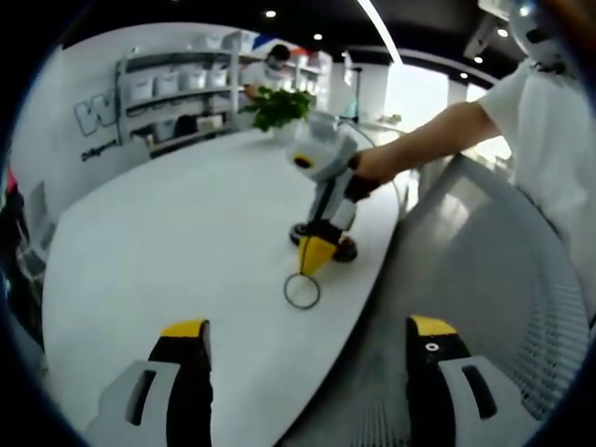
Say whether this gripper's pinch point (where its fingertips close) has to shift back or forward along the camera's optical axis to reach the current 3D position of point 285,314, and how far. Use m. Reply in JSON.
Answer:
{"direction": "forward", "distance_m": 0.092}

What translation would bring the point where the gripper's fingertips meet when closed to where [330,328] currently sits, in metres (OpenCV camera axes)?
(0.025, 0.050, 0.080)

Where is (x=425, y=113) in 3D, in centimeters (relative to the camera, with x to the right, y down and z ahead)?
(288.1, -274.1, 348.3)

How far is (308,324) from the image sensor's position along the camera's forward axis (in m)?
0.198

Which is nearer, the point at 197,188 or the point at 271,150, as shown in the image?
the point at 197,188

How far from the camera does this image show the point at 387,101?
383.1 centimetres

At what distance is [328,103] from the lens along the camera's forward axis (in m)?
4.233

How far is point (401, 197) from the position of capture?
1.528 ft

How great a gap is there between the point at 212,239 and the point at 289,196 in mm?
198

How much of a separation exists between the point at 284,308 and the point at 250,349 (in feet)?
0.208

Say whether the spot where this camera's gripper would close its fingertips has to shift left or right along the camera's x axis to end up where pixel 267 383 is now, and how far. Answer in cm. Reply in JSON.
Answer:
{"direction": "left", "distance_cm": 3.7}

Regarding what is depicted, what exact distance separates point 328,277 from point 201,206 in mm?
317

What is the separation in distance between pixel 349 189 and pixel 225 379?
9.33 inches

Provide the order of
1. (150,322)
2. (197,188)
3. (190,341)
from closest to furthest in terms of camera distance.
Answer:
(190,341) < (150,322) < (197,188)

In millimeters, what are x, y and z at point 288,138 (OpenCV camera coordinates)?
(-76, -436, 891)

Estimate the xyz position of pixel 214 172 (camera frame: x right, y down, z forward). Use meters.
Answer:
(-0.286, -0.178, 0.573)

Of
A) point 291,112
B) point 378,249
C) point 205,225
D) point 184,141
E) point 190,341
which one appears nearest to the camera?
point 190,341

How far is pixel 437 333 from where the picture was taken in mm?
74

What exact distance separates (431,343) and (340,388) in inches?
5.06

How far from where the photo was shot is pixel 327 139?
0.208m

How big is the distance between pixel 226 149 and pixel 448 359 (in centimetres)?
99.7

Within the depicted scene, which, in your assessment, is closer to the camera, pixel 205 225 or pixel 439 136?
pixel 439 136

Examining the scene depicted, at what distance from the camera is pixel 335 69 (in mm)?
3827

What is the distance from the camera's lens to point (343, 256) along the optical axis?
273mm

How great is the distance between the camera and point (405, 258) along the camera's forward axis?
28.1 centimetres

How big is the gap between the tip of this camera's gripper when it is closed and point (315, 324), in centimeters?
9.6
